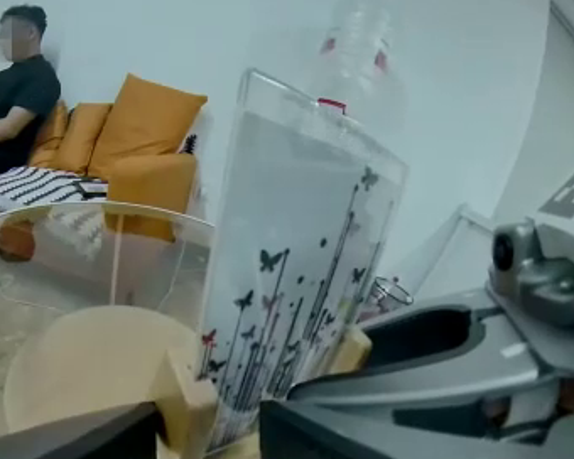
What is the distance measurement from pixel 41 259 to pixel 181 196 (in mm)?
638

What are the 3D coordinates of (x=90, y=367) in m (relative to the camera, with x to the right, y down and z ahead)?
(-0.347, 0.252, 0.326)

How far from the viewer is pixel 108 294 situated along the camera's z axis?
1.732ft

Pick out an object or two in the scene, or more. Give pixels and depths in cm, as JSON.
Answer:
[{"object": "round wooden pedestal", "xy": [86, 361], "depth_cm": 33.1}, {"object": "orange sofa", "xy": [147, 132], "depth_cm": 86.5}]

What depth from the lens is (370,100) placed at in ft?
3.028

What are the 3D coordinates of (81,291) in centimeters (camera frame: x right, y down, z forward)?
(-47.8, 13.7, 45.8)

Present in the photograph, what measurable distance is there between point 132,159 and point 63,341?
44.7 centimetres

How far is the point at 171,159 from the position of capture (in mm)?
750

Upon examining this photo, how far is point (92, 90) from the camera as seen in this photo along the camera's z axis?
907mm

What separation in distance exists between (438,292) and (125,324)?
1.433 meters

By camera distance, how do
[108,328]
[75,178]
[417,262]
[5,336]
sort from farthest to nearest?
[417,262] → [75,178] → [108,328] → [5,336]

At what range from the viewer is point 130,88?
0.887 metres

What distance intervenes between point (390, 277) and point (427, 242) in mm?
264

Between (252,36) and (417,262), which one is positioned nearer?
(252,36)

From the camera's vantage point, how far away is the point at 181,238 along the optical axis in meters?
0.544

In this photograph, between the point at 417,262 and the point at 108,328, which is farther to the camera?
the point at 417,262

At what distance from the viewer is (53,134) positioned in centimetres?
77.1

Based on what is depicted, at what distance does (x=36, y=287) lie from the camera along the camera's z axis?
12.97 inches
